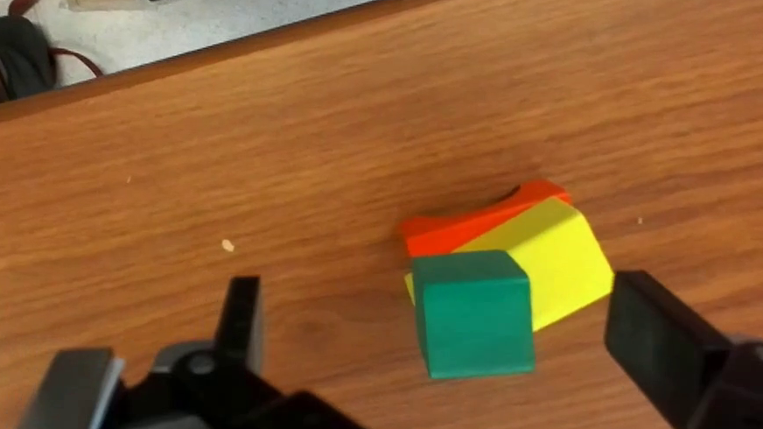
**Question:** Is the green block at pixel column 472, row 284 narrower than 4.7 centimeters or not? Yes or no?
**Answer:** yes

**Question:** Keeping the camera still, which direction would the yellow block at pixel column 549, row 241 have to move to be centred left-to-right in the image? Answer left or right.
**Answer:** left

**Question:** what move in the camera's directions, left/right, up/down and forward/back, gets the green block at pixel column 472, row 284 to where the yellow block at pixel column 549, row 241 is?
**Answer:** 3.0 centimeters right, 1.1 centimeters up, 3.1 centimeters forward

